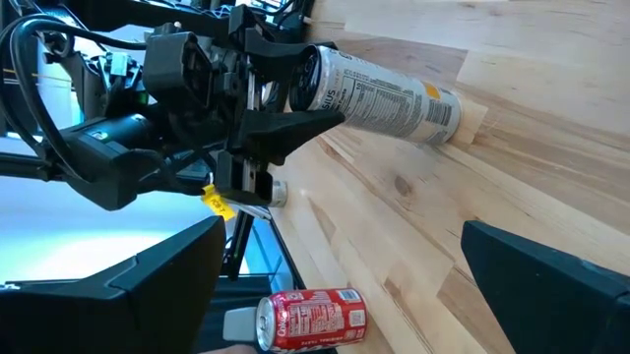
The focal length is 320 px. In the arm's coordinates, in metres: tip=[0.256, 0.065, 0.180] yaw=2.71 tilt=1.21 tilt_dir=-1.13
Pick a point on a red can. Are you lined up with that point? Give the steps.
Red can: at (309, 320)
Where the gripper would land if lowered straight down: (623, 249)
Offset right in the image ≈ -0.248 m
Offset up in the image ≈ -0.064 m
Image right, in the arm's axes = (cos(yaw), sin(yaw)) = (cos(2.71), sin(2.71)) = (-0.908, 0.418)
Image up, in the arm's axes = (-sin(yaw), cos(yaw)) = (-0.418, -0.908)
Move = offset right · image right + offset up · image up = -0.248 · (-0.908, 0.418) + (-0.064) · (-0.418, -0.908) = (0.252, -0.046) m
Goal = tip + move = (0.256, 0.065) + (0.252, -0.046) = (0.508, 0.019) m
Distance to move = √(0.252² + (-0.046)²) = 0.256 m
Lined up (within 0.02 m)? 0.256 ≥ 0.02, so no
